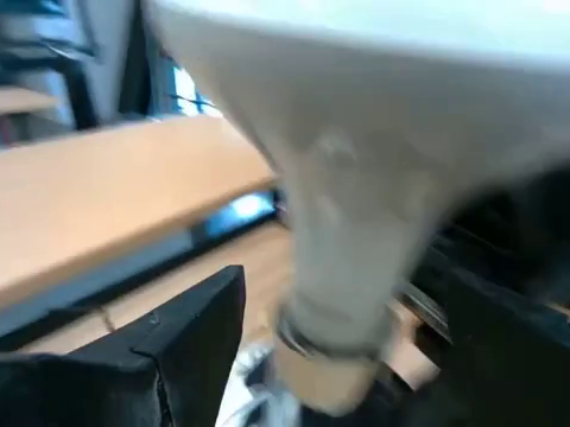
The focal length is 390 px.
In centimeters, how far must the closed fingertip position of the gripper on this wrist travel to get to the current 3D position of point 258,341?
41.0

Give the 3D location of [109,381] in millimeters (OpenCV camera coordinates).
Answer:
(-22, 21, 48)

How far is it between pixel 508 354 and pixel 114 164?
92.1 centimetres

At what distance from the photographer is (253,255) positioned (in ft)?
2.21

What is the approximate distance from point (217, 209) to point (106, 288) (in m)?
0.24

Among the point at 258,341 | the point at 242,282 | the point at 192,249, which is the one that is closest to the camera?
the point at 242,282

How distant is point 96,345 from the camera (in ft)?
0.21

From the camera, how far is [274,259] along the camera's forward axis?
66.4cm

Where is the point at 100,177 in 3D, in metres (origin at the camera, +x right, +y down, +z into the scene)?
(-0.381, -0.075, 0.806)

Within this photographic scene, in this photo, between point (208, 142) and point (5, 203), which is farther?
point (208, 142)

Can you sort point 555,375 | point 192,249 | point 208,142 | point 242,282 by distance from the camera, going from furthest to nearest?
point 208,142
point 192,249
point 242,282
point 555,375

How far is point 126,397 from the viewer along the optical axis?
2.03 inches

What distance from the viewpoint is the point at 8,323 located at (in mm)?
479

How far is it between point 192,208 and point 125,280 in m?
0.17

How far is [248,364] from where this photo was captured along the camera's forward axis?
1.489 feet

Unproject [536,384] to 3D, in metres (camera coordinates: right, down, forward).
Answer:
(0.044, 0.030, 0.065)

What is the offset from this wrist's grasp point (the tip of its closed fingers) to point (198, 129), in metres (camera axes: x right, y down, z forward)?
(-0.276, -0.275, 1.077)

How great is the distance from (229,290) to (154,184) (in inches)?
28.49

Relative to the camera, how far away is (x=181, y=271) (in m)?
0.62

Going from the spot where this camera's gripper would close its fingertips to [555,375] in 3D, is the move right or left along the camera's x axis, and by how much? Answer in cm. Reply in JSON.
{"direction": "right", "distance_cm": 3.0}

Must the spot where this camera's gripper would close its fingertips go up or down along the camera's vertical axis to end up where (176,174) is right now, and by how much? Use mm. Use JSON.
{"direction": "up", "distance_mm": 101}

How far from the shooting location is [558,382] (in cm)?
6.0

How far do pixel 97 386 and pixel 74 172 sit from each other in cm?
89.6

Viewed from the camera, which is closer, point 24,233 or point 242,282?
point 242,282

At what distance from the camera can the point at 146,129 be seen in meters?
1.17

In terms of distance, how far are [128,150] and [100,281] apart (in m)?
0.50

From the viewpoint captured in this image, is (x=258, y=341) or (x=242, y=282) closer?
(x=242, y=282)
